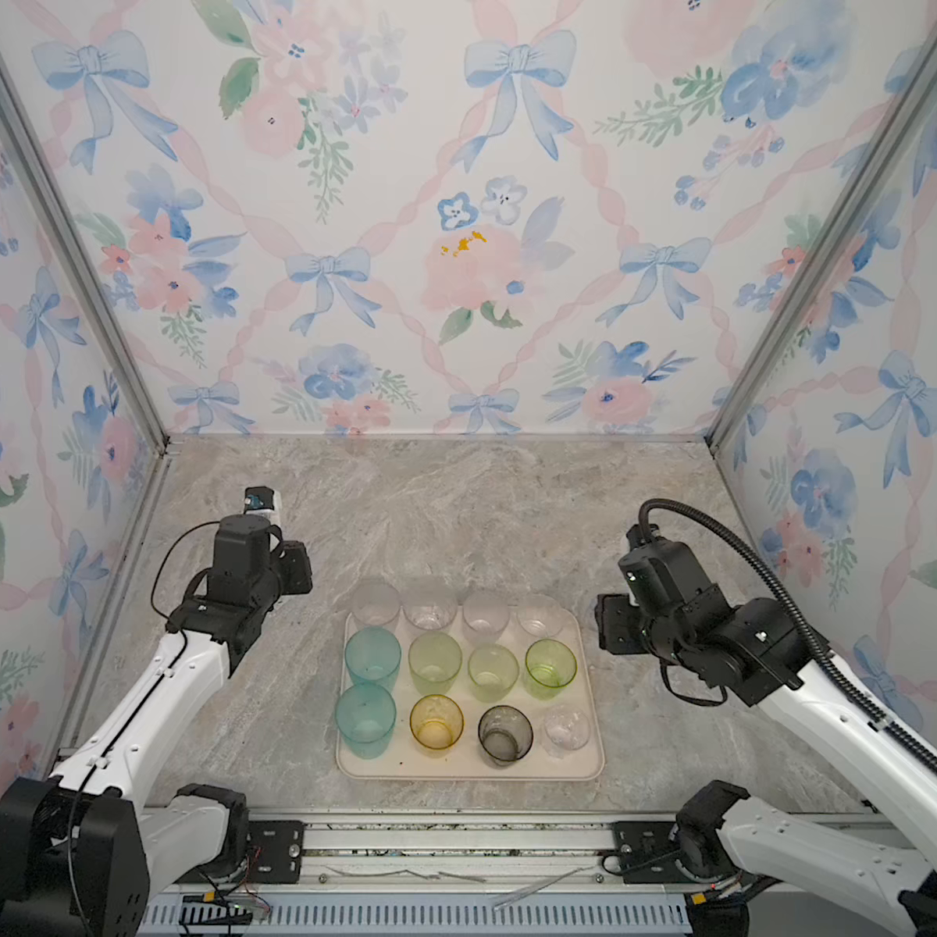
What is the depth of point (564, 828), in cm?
79.0
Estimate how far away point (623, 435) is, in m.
1.290
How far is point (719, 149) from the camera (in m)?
0.859
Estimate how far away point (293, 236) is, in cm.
95.6
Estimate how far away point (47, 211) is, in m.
0.874
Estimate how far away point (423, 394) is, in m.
1.204
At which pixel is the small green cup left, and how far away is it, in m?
(491, 673), 0.909 m
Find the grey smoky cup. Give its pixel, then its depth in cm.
(505, 735), 84.8 cm
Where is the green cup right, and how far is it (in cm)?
(550, 664), 90.3 cm
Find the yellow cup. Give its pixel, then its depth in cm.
(436, 724), 85.4 cm
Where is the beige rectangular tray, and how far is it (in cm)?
(450, 705), 81.0 cm
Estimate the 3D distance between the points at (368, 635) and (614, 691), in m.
0.394
